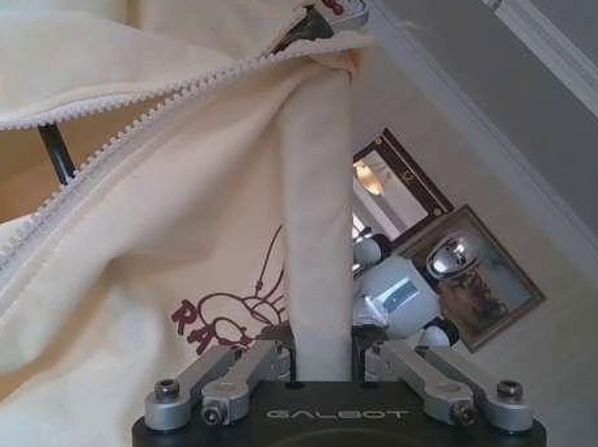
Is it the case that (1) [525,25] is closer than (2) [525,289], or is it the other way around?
(1) [525,25]

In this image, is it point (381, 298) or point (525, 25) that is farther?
point (525, 25)

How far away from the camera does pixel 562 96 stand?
2.755 metres

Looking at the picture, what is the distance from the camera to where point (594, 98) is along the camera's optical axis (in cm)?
260.2

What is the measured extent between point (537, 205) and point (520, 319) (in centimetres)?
78.5

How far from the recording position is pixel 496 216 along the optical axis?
3516 millimetres

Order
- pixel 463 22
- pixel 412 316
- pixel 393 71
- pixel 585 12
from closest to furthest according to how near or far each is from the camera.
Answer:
pixel 412 316 < pixel 585 12 < pixel 463 22 < pixel 393 71

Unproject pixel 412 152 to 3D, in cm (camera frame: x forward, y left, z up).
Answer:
(368.1, -81.6, 51.3)

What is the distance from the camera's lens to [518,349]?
3.320m

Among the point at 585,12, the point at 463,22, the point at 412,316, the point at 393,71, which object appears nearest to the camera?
the point at 412,316

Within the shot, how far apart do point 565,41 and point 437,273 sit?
1.595 meters

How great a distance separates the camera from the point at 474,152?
3.628 m

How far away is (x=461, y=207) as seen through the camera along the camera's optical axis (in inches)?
139.58

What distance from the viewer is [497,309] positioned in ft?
11.071

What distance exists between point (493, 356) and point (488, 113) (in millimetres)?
1647

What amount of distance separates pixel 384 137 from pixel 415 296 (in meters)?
2.003

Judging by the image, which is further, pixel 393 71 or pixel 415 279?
pixel 393 71

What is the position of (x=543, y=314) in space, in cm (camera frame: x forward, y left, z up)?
(334.6, -159.6, -59.3)

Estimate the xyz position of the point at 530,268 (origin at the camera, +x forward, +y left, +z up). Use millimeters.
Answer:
(3417, -1543, -300)

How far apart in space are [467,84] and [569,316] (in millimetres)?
1696

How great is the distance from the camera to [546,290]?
337.4 cm

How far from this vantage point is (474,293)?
3.414 m

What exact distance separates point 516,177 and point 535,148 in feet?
0.959
